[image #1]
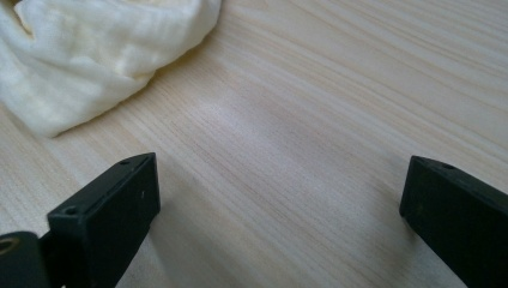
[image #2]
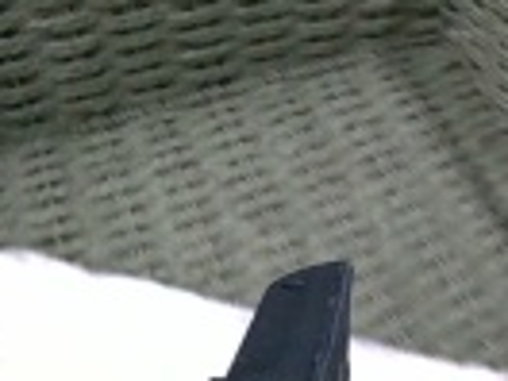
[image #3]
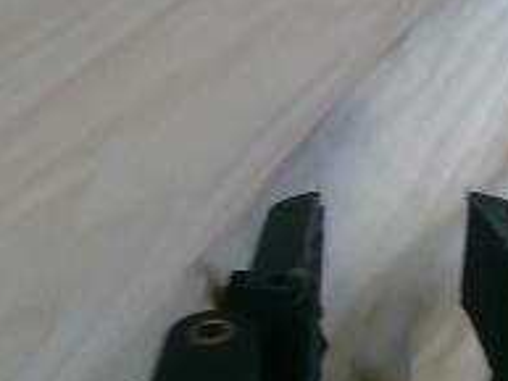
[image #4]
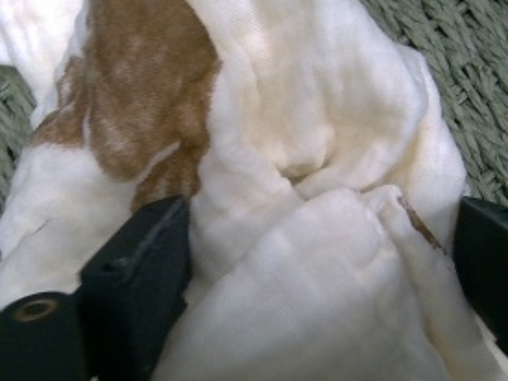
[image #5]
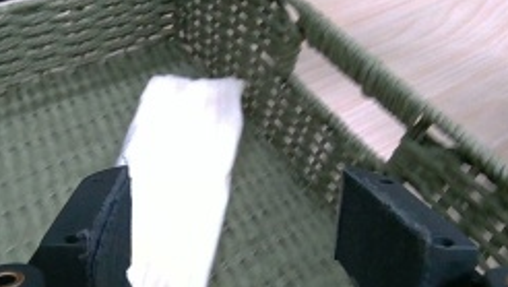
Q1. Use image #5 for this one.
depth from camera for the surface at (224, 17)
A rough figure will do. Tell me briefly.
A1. The depth is 318 mm.

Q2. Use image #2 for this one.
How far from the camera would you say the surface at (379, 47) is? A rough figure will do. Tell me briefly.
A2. It's about 392 mm away.

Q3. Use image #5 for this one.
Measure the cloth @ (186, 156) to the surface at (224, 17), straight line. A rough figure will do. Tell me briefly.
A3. It's about 103 mm.

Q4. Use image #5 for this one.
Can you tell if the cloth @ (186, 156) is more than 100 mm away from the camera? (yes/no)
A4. yes

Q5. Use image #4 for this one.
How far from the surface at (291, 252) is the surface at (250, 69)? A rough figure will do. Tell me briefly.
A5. Looks like 42 mm.

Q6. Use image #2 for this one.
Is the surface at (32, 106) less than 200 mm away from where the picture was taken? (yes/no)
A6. no

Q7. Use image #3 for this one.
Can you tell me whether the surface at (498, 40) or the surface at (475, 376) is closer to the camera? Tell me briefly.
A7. The surface at (475, 376) is closer to the camera.

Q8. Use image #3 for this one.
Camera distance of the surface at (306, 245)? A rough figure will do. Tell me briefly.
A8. Roughly 86 mm.

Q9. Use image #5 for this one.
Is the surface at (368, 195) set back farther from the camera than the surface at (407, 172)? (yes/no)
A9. no

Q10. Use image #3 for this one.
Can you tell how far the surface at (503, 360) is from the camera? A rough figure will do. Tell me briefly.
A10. Around 78 mm.

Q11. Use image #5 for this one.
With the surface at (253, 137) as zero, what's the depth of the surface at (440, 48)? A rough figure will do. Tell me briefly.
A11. by 127 mm

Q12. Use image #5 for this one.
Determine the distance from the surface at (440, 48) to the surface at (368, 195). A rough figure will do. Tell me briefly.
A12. I'd say 413 mm.

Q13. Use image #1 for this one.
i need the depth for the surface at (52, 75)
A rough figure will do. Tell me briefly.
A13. Somewhere near 107 mm.

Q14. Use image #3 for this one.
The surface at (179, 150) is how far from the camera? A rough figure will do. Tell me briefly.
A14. I'd estimate 172 mm.

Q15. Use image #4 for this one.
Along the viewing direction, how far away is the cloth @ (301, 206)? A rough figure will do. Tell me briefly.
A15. The cloth @ (301, 206) sits about 83 mm away.

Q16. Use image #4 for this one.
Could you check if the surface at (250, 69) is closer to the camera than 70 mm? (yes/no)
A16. no

